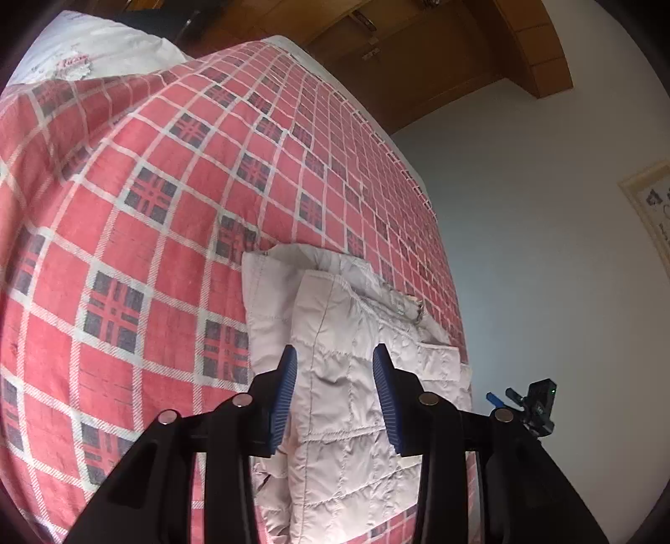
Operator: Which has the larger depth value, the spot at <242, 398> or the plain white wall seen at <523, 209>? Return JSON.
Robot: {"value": "plain white wall seen at <523, 209>"}
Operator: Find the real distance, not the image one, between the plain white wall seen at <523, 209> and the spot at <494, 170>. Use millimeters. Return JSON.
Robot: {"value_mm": 403}
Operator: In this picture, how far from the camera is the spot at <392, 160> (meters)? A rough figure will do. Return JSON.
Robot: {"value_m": 0.80}
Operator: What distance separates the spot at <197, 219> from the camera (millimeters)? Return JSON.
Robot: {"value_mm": 197}
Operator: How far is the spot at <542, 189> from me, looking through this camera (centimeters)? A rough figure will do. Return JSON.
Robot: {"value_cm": 109}
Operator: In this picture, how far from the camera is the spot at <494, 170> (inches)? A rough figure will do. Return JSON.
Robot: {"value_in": 54}
